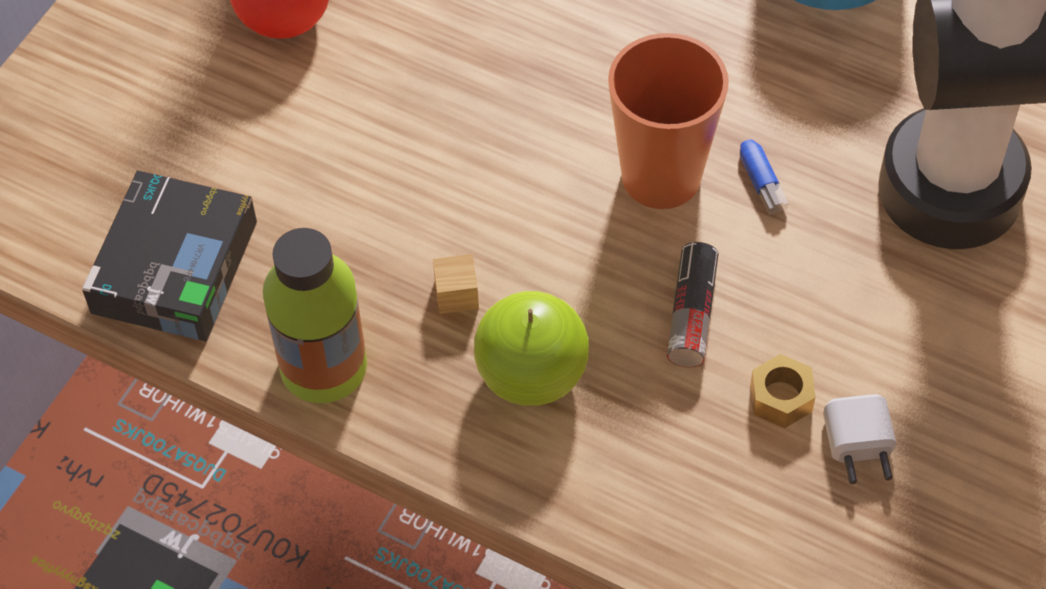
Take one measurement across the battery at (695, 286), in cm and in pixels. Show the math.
Real span ≈ 7.3 cm
Opposite edges: (684, 366), (702, 242)
Span in pixels = √((702 - 684)² + (366 - 242)²) = 125 px
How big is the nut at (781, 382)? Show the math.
Real span ≈ 4.0 cm
Opposite edges: (778, 354), (786, 426)
Span in pixels = √((786 - 778)² + (426 - 354)²) = 72 px
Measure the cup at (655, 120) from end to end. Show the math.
Real span ≈ 10.1 cm
Opposite edges: (633, 198), (681, 35)
Span in pixels = √((681 - 633)² + (198 - 35)²) = 170 px
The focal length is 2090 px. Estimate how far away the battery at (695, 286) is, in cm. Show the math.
Depth = focal length × real span / span in pixels = 2090 × 7.3 / 125 = 122.1 cm
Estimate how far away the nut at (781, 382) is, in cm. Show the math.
Depth = focal length × real span / span in pixels = 2090 × 4.0 / 72 = 116.1 cm
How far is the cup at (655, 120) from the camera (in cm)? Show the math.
Depth = focal length × real span / span in pixels = 2090 × 10.1 / 170 = 124.2 cm
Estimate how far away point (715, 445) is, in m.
1.123
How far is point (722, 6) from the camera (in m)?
1.284
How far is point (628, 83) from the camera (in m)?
1.171
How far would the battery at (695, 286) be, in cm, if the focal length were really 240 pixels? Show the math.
Depth = focal length × real span / span in pixels = 240 × 7.3 / 125 = 14.0 cm
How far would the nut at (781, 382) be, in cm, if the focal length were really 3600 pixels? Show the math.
Depth = focal length × real span / span in pixels = 3600 × 4.0 / 72 = 200.0 cm
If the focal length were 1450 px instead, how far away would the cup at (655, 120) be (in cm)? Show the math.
Depth = focal length × real span / span in pixels = 1450 × 10.1 / 170 = 86.1 cm
